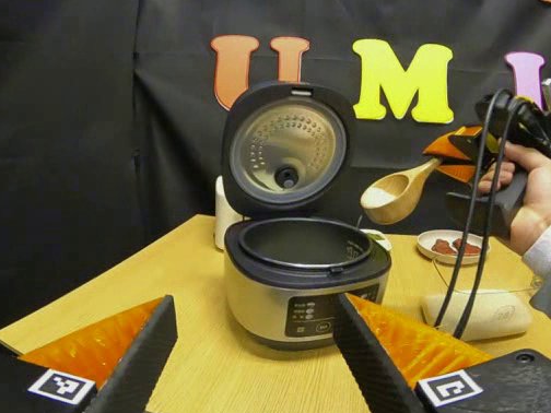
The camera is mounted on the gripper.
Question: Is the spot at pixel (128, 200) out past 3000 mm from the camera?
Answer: No

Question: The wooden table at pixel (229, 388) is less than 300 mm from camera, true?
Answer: No

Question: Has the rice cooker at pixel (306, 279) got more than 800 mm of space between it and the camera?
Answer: No

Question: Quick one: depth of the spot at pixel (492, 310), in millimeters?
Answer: 511

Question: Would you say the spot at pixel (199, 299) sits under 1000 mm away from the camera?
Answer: Yes

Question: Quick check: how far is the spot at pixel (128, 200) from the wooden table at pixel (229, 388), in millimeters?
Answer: 897

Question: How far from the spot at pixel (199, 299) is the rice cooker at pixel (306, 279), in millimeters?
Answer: 243

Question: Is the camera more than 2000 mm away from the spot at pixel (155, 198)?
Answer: No

